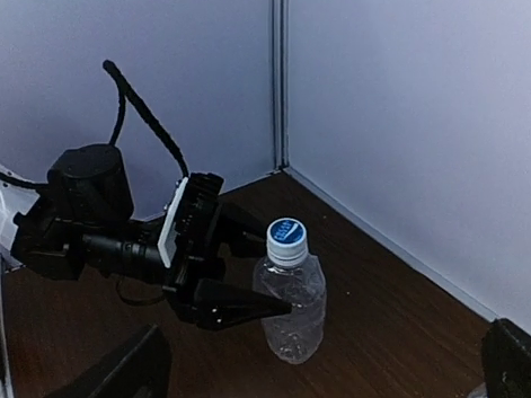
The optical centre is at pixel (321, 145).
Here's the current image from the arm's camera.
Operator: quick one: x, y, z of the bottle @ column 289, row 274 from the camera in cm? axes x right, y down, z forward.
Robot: (-2.5, 10.2, 29.2)
